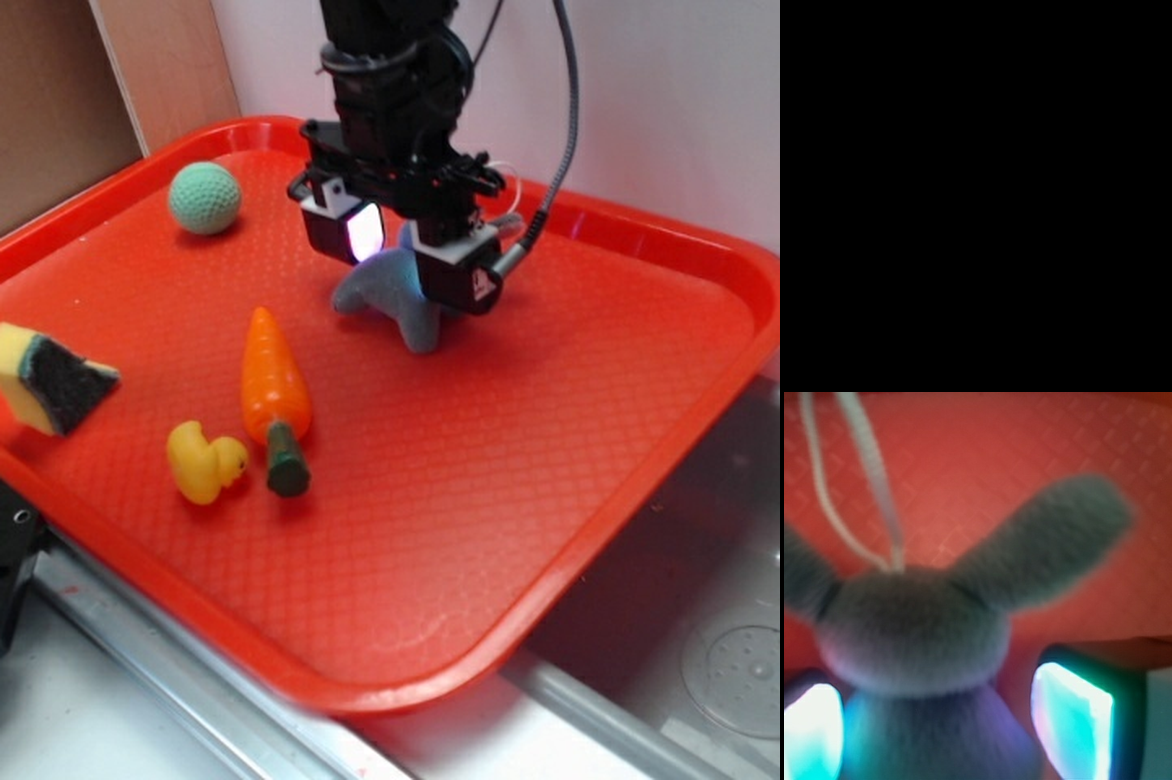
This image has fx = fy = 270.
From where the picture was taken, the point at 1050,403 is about 10.0 centimeters away.
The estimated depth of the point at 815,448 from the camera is 8.6 centimeters.
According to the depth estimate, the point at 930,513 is 8.5 centimeters from the camera.
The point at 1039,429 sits 10.0 centimeters from the camera.
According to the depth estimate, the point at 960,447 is 9.5 centimeters from the camera.
